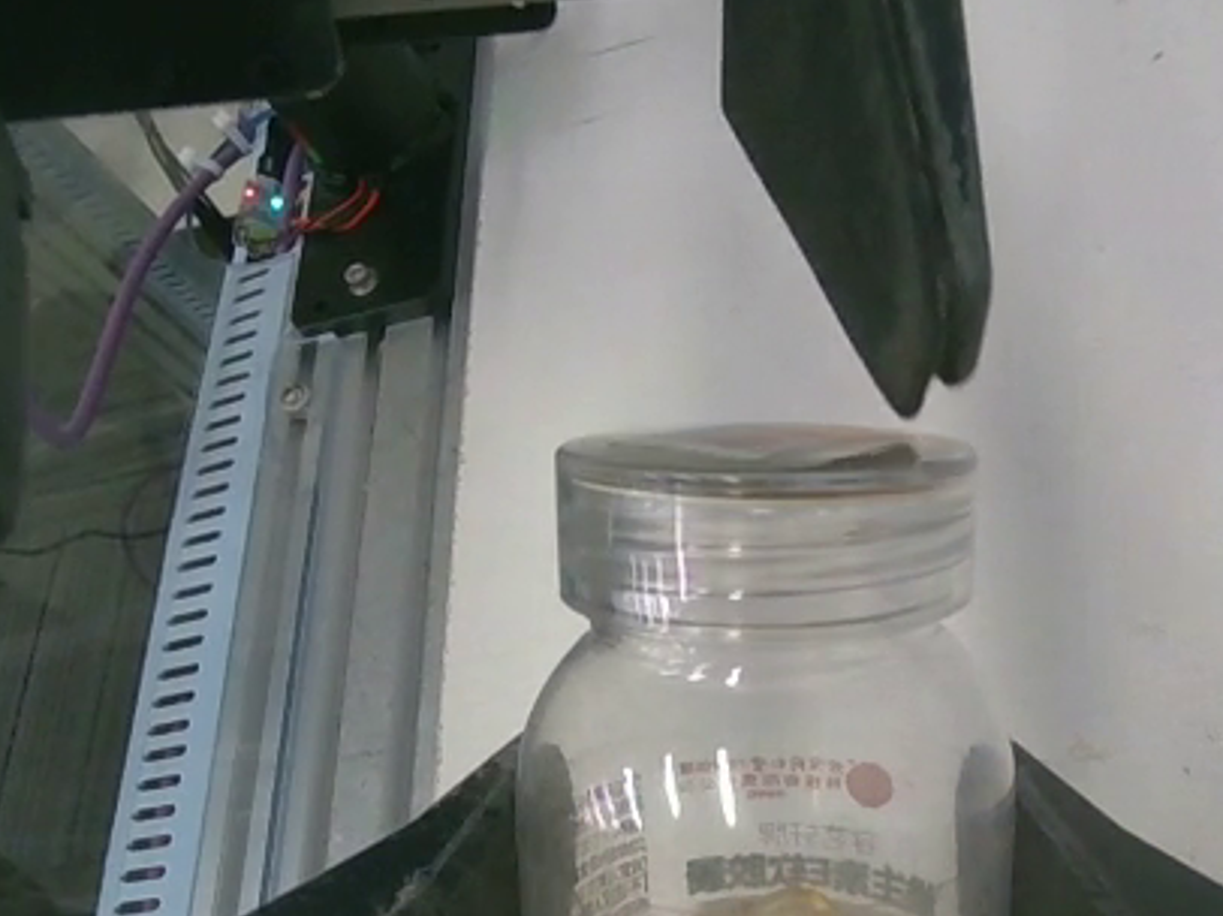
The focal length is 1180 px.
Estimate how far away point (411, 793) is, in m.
0.383
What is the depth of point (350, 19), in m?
0.154
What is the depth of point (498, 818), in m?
0.114
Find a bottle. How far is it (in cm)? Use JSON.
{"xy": [766, 766], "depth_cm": 9.7}
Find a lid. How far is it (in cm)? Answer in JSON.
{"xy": [739, 525], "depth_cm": 9.4}
